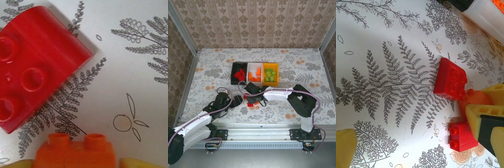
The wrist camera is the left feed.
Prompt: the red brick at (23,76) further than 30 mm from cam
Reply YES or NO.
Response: YES.

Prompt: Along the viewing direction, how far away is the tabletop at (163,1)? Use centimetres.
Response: Estimated at 10.0 cm.

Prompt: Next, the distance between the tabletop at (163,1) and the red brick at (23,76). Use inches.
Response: About 2.8 in apart.

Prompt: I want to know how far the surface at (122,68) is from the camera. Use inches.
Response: That's 4.0 in.

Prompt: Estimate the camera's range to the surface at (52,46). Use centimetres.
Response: Somewhere near 8.6 cm.

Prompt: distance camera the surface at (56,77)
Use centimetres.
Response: It's 8.4 cm away.

